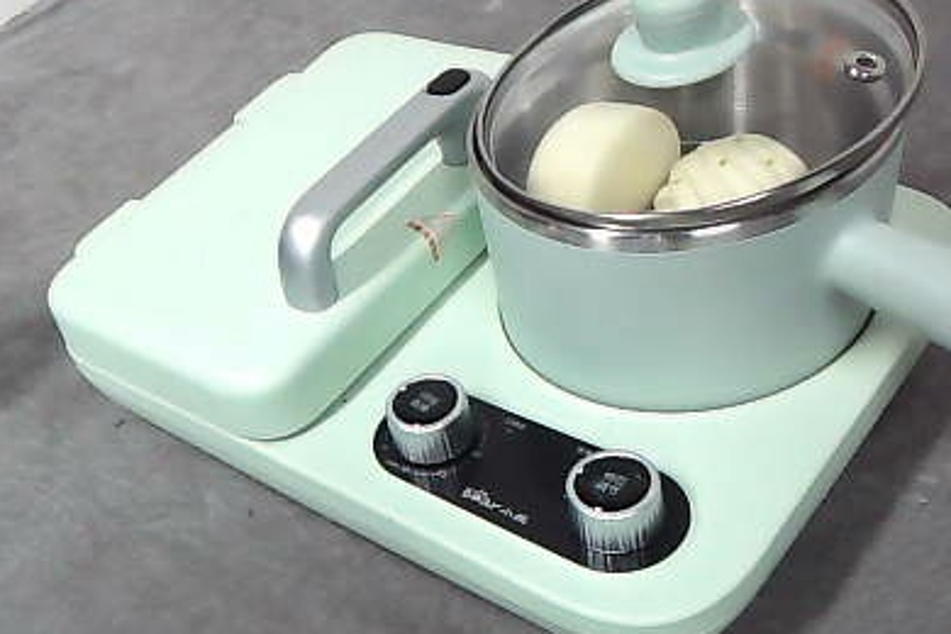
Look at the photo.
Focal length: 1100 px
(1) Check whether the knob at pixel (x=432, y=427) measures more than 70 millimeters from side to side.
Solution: No.
